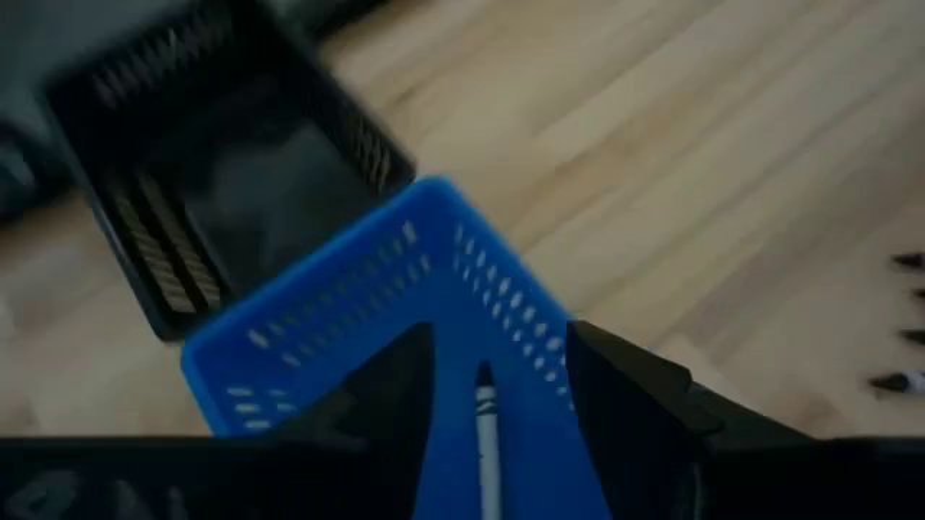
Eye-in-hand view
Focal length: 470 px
In this wrist-cam shot, is the blue basket at pixel <434, 302> right of the fingers? (yes/no)
no

How much farther forward along the tool axis is the blue basket at pixel <434, 302> than the fingertips?
approximately 101 millimetres

